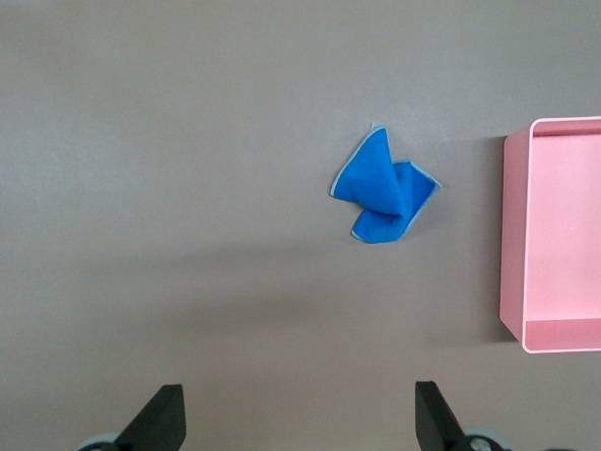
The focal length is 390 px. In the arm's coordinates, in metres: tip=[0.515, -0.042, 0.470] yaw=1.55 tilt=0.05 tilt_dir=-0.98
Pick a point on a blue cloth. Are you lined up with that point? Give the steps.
Blue cloth: pixel (393, 192)
Spot straight below the gripper: (330, 239)
Error right in the image: about 0.090 m
Error up in the image: about 0.075 m
Image right, in the arm's axes = (cos(yaw), sin(yaw)) = (cos(1.55), sin(1.55)) = (0.021, 1.000)
Image up, in the arm's axes = (-sin(yaw), cos(yaw)) = (-1.000, 0.021)
Move = error right * image right + error up * image up = 0.090 * (0.021, 1.000) + 0.075 * (-1.000, 0.021) = (-0.073, 0.092) m
New position = tip + move = (0.515, -0.042) + (-0.073, 0.092) = (0.442, 0.050) m
Length of the move = sqrt((-0.073)^2 + 0.092^2) = 0.117 m
Lined up (within 0.02 m)? 0.117 >= 0.02, so no
